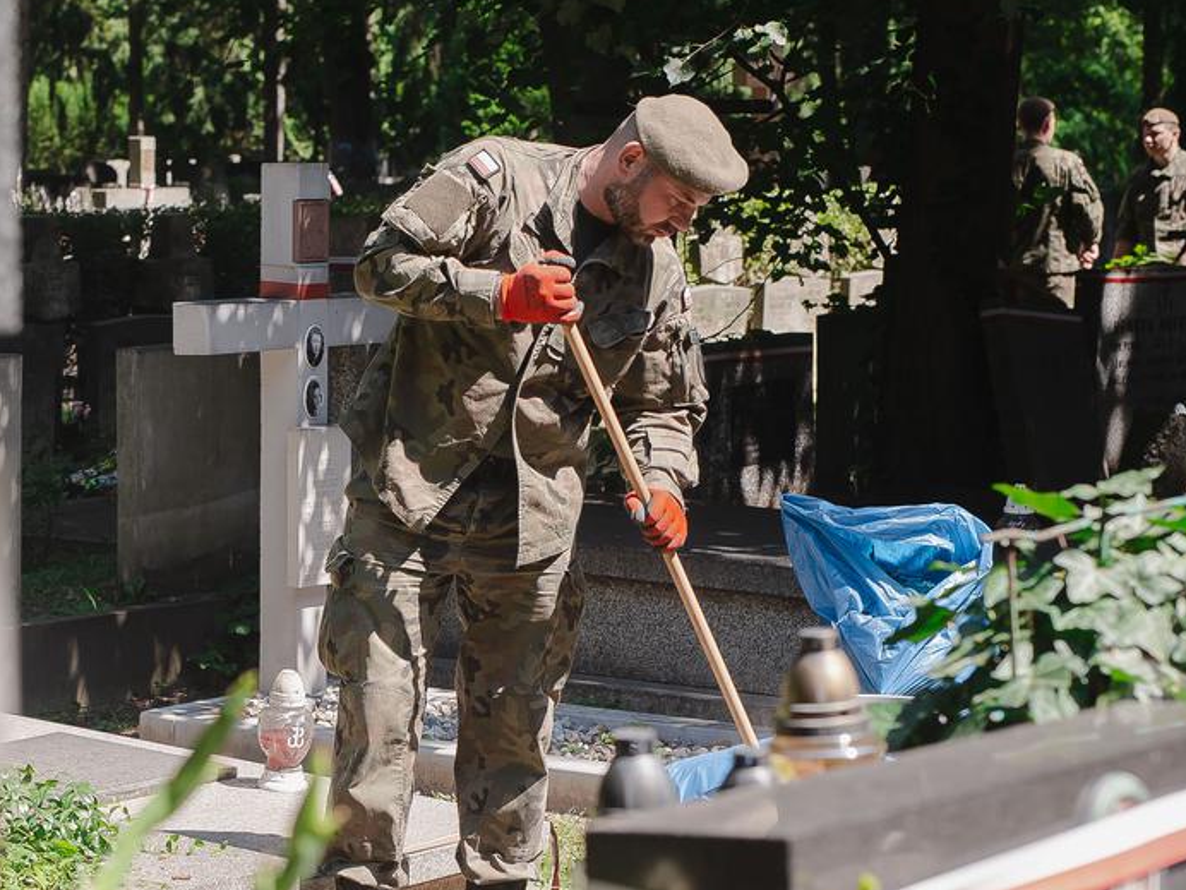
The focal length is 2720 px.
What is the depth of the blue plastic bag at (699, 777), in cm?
681.6
